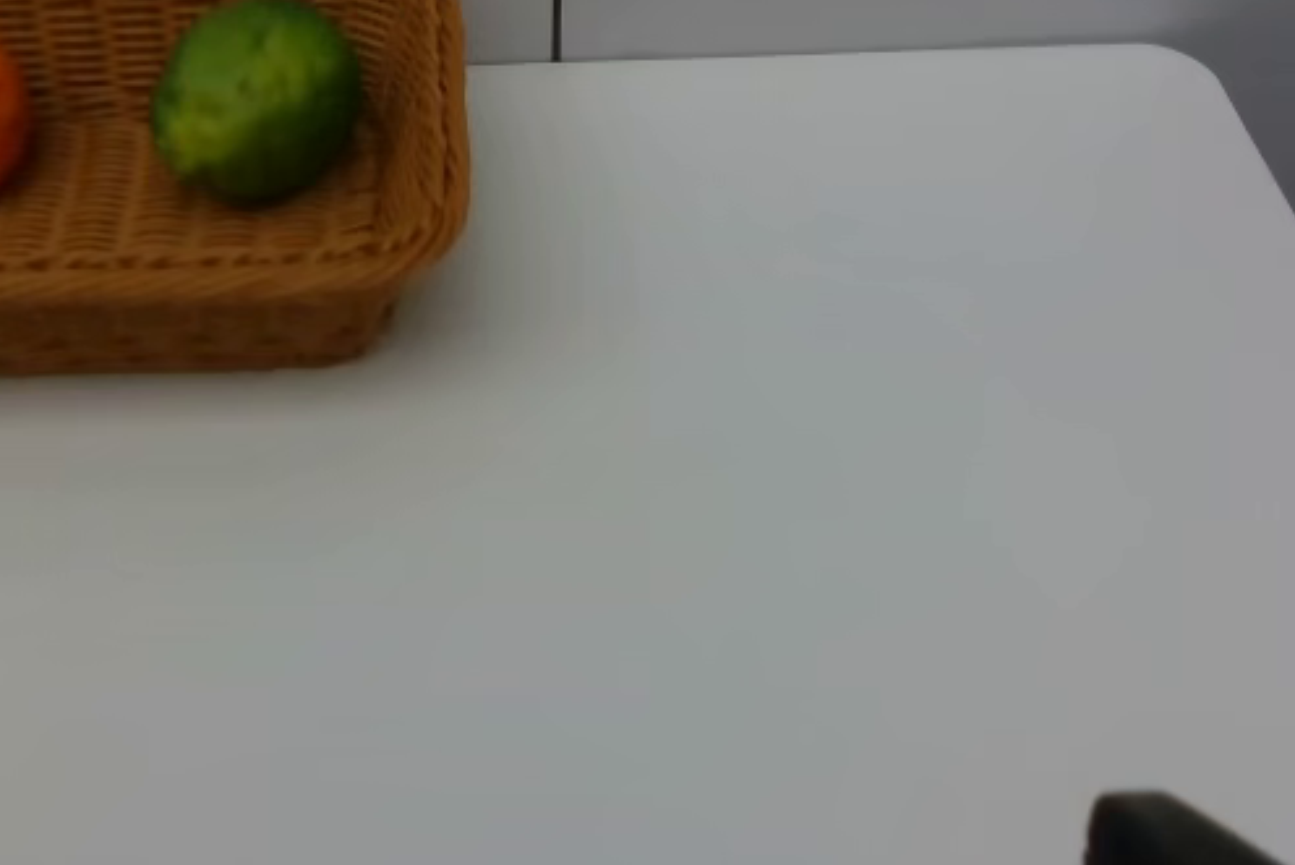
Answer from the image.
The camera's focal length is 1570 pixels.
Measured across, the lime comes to 74 mm.
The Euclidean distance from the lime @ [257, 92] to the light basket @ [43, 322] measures 116 mm.
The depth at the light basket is 515 mm.
